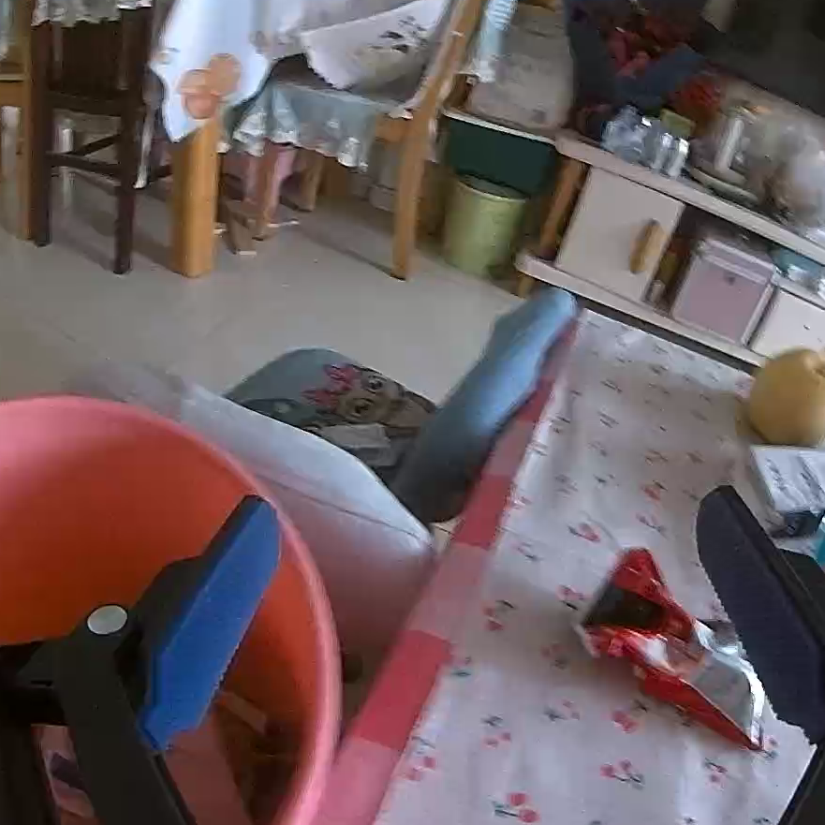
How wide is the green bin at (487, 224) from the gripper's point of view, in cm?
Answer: Close to 20.9 cm.
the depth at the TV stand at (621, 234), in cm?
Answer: Somewhere near 138.5 cm.
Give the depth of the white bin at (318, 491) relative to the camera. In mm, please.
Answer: That's 260 mm.
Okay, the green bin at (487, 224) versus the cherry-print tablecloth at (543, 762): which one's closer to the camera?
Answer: It looks like the cherry-print tablecloth is nearer.
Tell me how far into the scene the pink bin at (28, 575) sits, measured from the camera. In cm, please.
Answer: It's roughly 19.1 cm from the lens.
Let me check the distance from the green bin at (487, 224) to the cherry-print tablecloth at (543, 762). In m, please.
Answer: 1.417 m or so.
